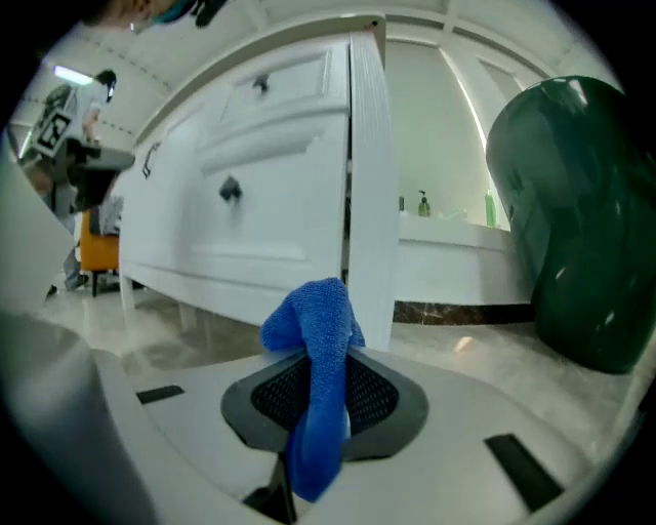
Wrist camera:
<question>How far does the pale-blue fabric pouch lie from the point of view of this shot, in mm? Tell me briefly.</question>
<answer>I don't see any pale-blue fabric pouch in this image.</answer>
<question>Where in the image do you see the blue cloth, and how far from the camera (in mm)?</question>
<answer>(314, 338), 90 millimetres</answer>
